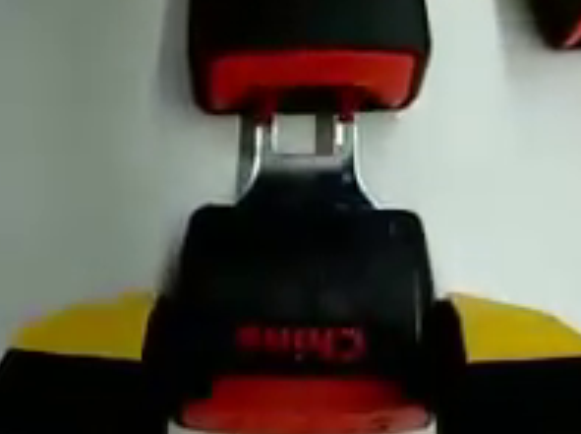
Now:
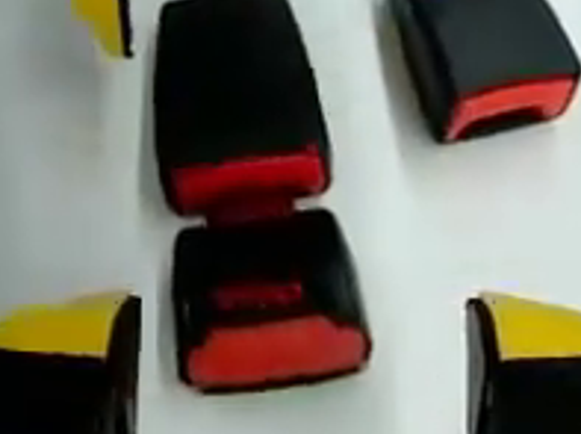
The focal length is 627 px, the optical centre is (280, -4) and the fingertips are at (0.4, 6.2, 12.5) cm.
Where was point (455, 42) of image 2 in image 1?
out of view
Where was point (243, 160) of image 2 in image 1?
[305, 52]
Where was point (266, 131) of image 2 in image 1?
[341, 18]
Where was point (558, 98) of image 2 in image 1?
out of view
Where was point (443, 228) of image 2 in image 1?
[543, 149]
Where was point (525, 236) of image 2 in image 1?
out of view
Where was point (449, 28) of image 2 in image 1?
out of view
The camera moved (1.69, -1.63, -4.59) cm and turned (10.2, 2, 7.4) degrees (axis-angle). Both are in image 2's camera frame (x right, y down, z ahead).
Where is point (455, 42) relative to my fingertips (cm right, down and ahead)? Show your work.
Match in image 1: out of view, so can't triangulate
Estimated depth ~ 19.6 cm
Right of the camera ~ 5.7 cm
Down from the camera ~ 1.5 cm
From the fingertips = (right, down, depth) - fingertips = (5.7, 1.5, 19.6) - (0.4, 6.2, 12.5) = (5.3, -4.7, 7.1) cm
Would closing now pinch that exact spot? no
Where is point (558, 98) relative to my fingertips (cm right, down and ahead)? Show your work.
Match in image 1: out of view, so can't triangulate
Estimated depth ~ 19.3 cm
Right of the camera ~ 9.3 cm
Down from the camera ~ 3.4 cm
From the fingertips = (right, down, depth) - fingertips = (9.3, 3.4, 19.3) - (0.4, 6.2, 12.5) = (8.9, -2.8, 6.8) cm
Would closing now pinch that exact spot? no
